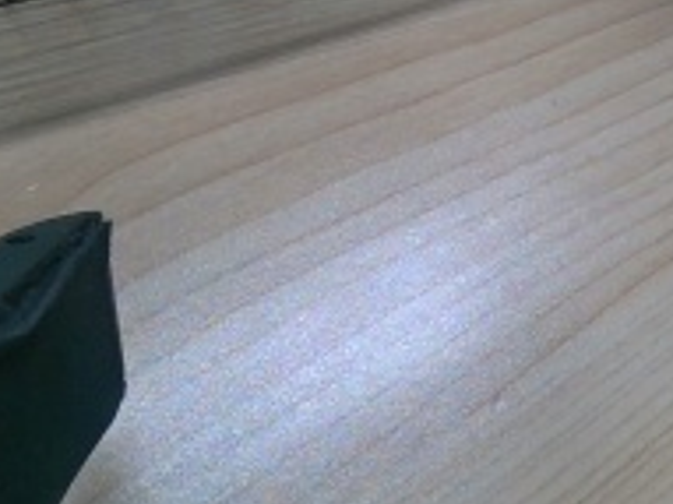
<question>What's the range from the camera to pixel (x=79, y=234)? No need to be exact. Write numbers in words.</question>
<answer>nine centimetres</answer>
<question>Straight-line distance, the counter near (x=491, y=280) to pixel (x=251, y=326)? No need to be exact. Write numbers in words.</question>
<answer>five centimetres</answer>
<question>Roughly how much farther back than pixel (x=590, y=438) is pixel (x=139, y=61)? No need to be exact. Write numbers in words.</question>
<answer>three centimetres</answer>
